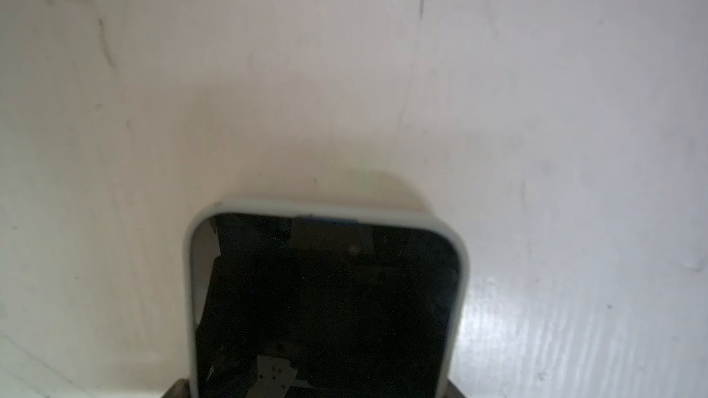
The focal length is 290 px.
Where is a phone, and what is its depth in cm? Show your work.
Pixel: (326, 296)
Endpoints: (190, 345), (452, 345)
Span in pixels = 452 − 190 = 262 px
Physical span ≈ 7.6 cm
Distance from the camera = focal length × physical span / span in pixels = 290 × 7.6 / 262 = 8.4 cm
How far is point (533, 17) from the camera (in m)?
0.070
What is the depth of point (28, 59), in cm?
7.7
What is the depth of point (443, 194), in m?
0.082
